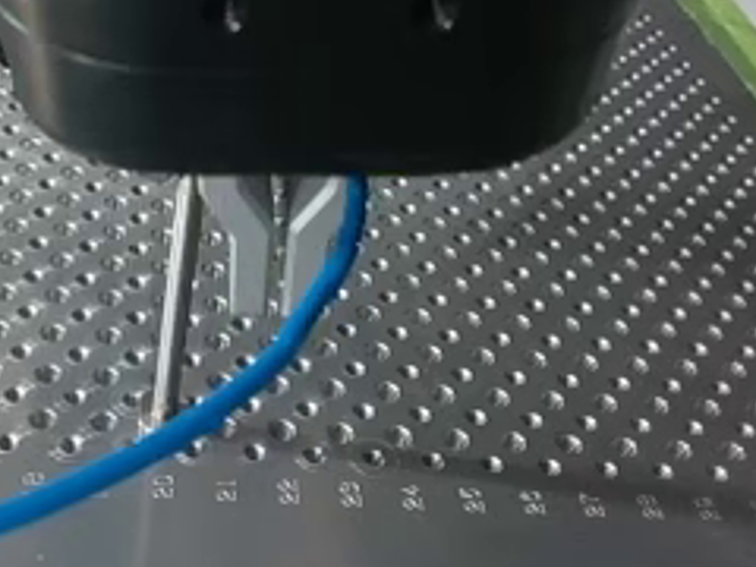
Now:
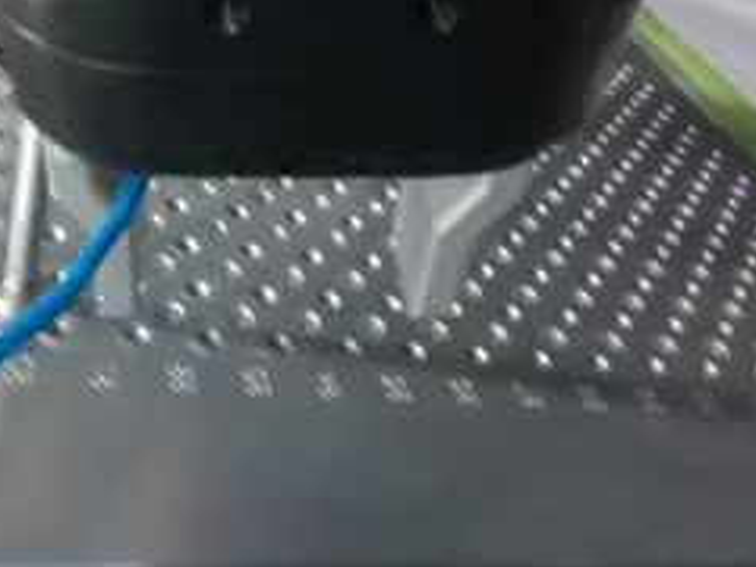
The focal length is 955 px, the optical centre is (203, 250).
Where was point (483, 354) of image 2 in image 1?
[556, 466]
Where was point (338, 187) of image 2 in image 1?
[440, 300]
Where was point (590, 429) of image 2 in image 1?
[646, 539]
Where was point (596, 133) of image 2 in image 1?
[702, 220]
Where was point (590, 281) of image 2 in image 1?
[671, 386]
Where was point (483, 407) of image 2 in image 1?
[550, 519]
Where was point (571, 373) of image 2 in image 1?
[636, 482]
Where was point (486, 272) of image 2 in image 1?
[571, 382]
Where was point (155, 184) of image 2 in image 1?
[276, 305]
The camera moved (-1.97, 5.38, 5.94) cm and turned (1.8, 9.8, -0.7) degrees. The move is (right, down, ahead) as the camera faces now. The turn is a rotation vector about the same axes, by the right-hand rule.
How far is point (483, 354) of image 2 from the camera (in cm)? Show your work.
Match in image 1: (556, 466)
Lens distortion: small
With the camera's turn undone = (556, 466) rotated by (-1.8, -9.8, 0.7) degrees = (379, 490)
Parallax in y = 490 - 354 = 136 px
Pixels from centre = 490 - 250 = 240 px
Depth = (focal length * move down - pixels from centre * move ahead) / parallax = (955 * 5.38 - 240 * 5.94) / 136 = (5137.9 - 1425.6) / 136 = 3712.3 / 136 = 27.3 cm
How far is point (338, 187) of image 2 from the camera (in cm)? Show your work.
Match in image 1: (440, 300)
Lens distortion: small
With the camera's turn undone = (440, 300) rotated by (-1.8, -9.8, 0.7) degrees = (272, 330)
Parallax in y = 330 - 187 = 143 px
Pixels from centre = 330 - 250 = 80 px
Depth = (focal length * move down - pixels from centre * move ahead) / parallax = (955 * 5.38 - 80 * 5.94) / 143 = (5137.9 - 475.2) / 143 = 4662.7 / 143 = 32.6 cm
